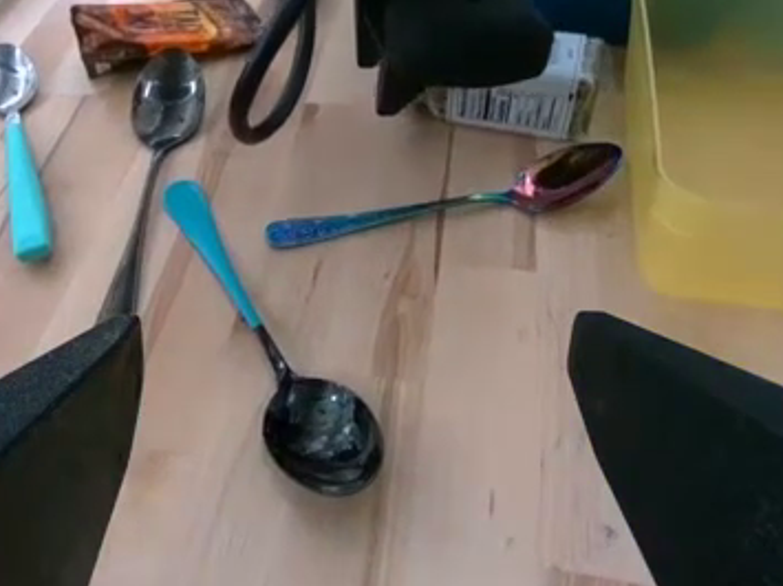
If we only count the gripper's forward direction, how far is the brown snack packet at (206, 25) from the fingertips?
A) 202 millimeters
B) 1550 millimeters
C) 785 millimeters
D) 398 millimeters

D

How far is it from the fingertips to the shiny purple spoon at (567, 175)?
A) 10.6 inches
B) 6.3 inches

A

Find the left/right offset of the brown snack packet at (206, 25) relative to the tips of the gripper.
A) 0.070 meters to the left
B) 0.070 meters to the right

A

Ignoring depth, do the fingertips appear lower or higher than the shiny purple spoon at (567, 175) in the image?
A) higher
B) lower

B

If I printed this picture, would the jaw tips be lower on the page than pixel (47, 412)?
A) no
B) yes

A

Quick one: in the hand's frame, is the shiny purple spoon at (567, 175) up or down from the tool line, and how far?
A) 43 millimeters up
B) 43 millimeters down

B

